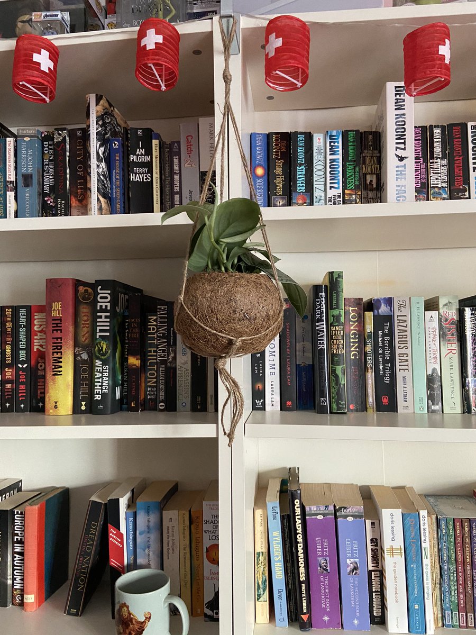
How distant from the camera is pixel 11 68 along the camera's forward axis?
0.88m

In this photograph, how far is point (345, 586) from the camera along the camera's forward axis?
2.93 feet

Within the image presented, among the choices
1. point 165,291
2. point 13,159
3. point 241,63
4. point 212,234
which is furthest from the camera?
point 165,291

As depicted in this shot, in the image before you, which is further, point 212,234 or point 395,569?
point 395,569

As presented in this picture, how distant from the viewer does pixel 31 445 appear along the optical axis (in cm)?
113

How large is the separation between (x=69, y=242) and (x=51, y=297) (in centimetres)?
11

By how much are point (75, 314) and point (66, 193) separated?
233 mm

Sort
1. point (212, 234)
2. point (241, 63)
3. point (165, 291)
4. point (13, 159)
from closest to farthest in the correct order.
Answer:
point (212, 234)
point (241, 63)
point (13, 159)
point (165, 291)

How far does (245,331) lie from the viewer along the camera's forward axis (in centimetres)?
58

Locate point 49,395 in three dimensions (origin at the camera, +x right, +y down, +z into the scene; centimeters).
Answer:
(-36, 15, 93)

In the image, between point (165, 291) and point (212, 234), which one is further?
point (165, 291)

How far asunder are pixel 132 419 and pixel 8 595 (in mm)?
485

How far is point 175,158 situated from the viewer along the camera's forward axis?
0.97m

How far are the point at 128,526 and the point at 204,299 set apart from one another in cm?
58

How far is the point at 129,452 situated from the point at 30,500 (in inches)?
8.8

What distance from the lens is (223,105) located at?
0.79 metres

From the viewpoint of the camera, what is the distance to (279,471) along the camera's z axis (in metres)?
1.07

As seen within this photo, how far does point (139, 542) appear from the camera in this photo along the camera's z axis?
94 centimetres

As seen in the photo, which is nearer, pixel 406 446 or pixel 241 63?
pixel 241 63

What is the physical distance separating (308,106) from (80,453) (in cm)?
94

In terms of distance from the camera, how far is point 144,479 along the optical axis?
3.53ft

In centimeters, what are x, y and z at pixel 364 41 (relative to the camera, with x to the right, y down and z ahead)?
(22, -47, 84)

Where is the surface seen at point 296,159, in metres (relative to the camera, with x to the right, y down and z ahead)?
(0.11, -0.30, 0.93)
